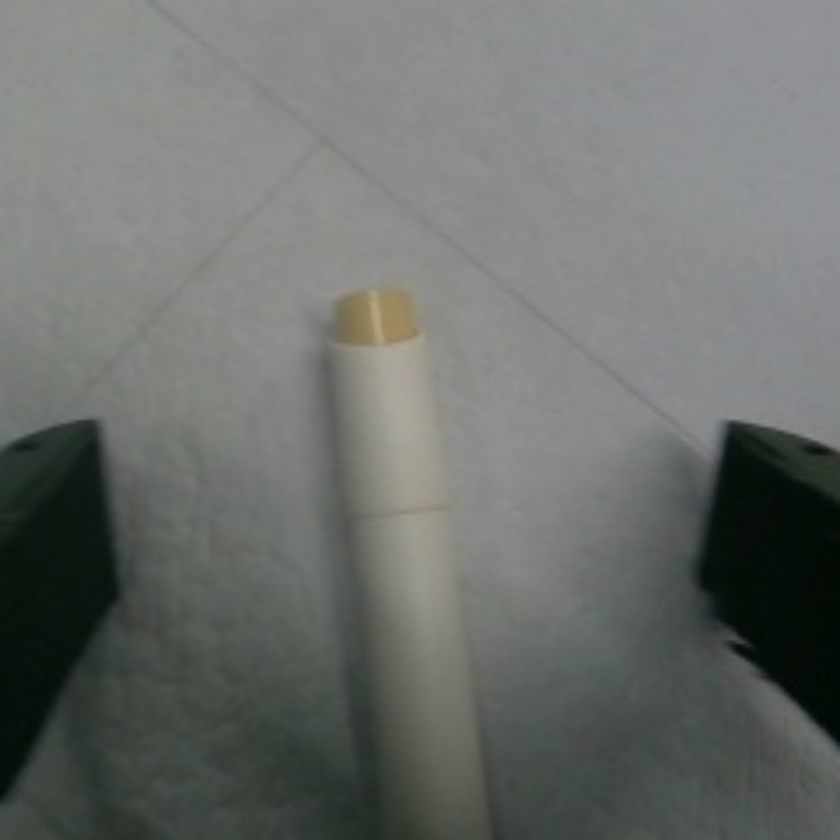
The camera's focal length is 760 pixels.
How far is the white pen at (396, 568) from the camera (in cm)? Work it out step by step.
Physical size: about 1.3 cm
Edge pixels: (354, 573), (455, 561)
Apparent size = sqrt((455 - 354)^2 + (573 - 561)^2) = 102 px
Distance from the camera = focal length * physical size / apparent size = 760 * 1.3 / 102 = 9.7 cm
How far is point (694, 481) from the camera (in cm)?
10.5
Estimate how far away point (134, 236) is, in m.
0.110
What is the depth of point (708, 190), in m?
0.112
